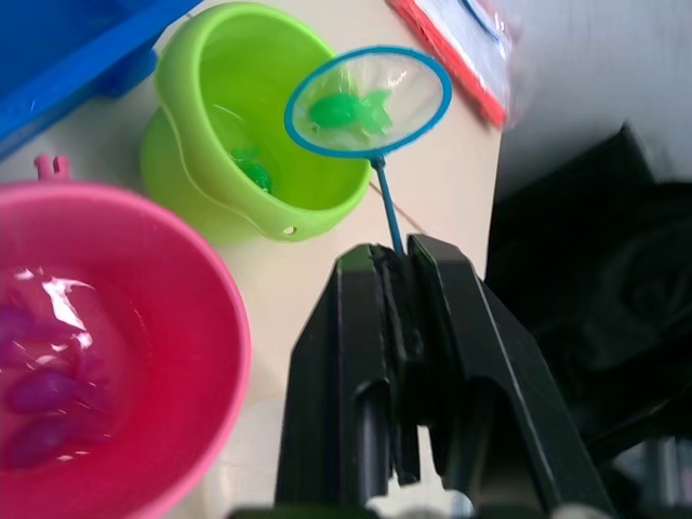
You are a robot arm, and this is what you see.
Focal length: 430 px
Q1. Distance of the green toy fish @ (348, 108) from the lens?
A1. Approx. 18.9 cm.

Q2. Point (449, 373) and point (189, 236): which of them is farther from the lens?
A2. Point (189, 236).

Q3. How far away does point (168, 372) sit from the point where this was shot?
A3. Approx. 18.9 cm.

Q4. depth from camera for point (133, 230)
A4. Approx. 16.1 cm.

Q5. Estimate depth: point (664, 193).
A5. Approx. 78.4 cm.

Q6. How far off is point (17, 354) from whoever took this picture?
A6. Approx. 16.5 cm.

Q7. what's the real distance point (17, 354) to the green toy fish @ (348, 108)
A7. Approx. 16.9 cm.

